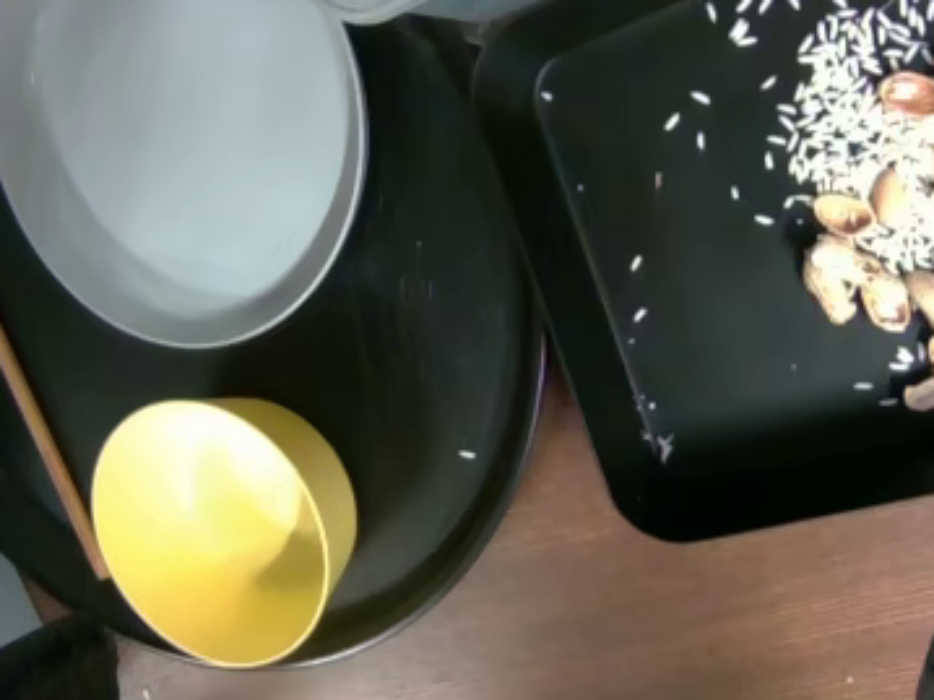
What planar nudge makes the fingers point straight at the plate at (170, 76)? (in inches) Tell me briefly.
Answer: Just 5.8 inches to the left and 1.1 inches up.
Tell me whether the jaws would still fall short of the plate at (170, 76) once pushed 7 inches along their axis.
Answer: yes
